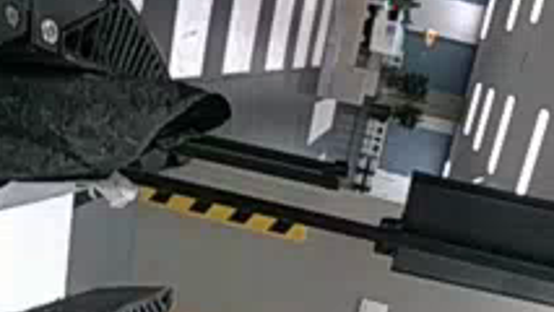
distance from camera to point (318, 204): 2.5 m
less depth (point (318, 217) vs point (237, 97)): point (318, 217)
point (396, 146) ↔ point (316, 196) distance: 9.4 m
lens-to-point (316, 196) distance: 2.5 m
distance point (237, 97) to point (318, 204): 1.3 m
point (396, 146) depth from viewpoint: 11.6 m
camera depth of point (87, 276): 2.2 m
range to point (310, 284): 2.4 m
